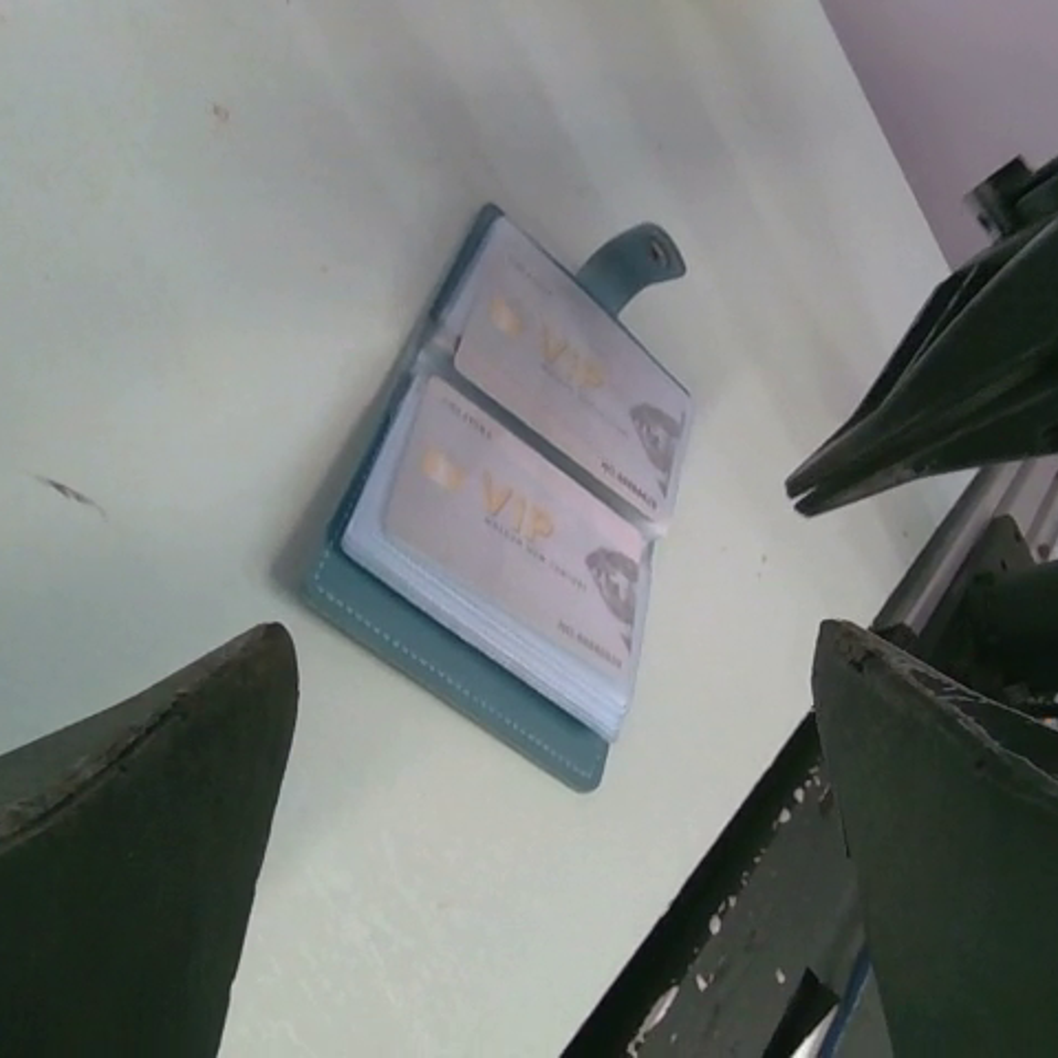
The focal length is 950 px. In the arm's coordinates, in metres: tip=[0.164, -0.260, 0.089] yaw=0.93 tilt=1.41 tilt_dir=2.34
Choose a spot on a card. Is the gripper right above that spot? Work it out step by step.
Card: pixel (501, 523)
Going straight down, the gripper lands at: (284, 741)
Gap right in the picture ≈ 0.046 m
Gap up in the picture ≈ 0.063 m
Picture right, in the arm's axes = (cos(yaw), sin(yaw)) = (cos(0.93), sin(0.93)) = (0.598, 0.802)
Picture up, in the arm's axes = (-sin(yaw), cos(yaw)) = (-0.802, 0.598)
Move = gap right × picture right + gap up × picture up = 0.046 × (0.598, 0.802) + 0.063 × (-0.802, 0.598) = (-0.023, 0.075) m
Target = tip + move = (0.164, -0.260) + (-0.023, 0.075) = (0.141, -0.185) m
Length of the move = √((-0.023)² + 0.075²) = 0.078 m
Lined up (within 0.02 m)? 0.078 ≥ 0.02, so no
